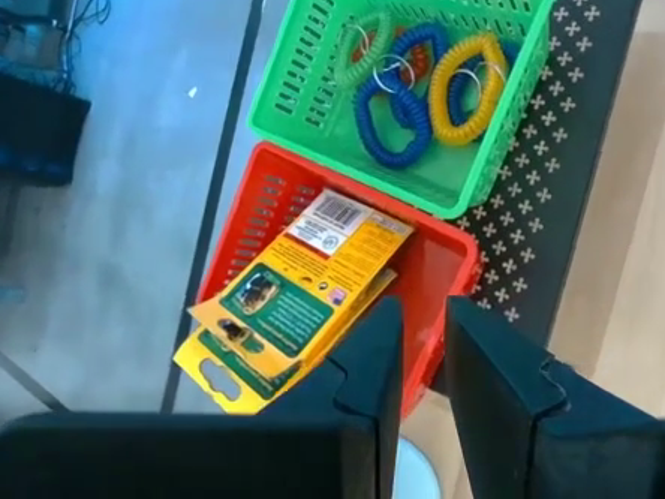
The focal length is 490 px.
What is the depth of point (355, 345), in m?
0.079
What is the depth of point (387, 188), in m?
0.236
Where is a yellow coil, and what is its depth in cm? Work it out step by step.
Pixel: (456, 137)
Endpoints: (452, 144), (479, 35)
Apparent size = sqrt((479 - 452)**2 + (144 - 35)**2) = 112 px
Actual size ~ 5.9 cm
Depth = focal length * actual size / apparent size = 490 * 5.9 / 112 = 25.8 cm
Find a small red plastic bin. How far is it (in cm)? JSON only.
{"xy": [436, 261], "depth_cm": 27.5}
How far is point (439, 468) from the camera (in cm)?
42.3
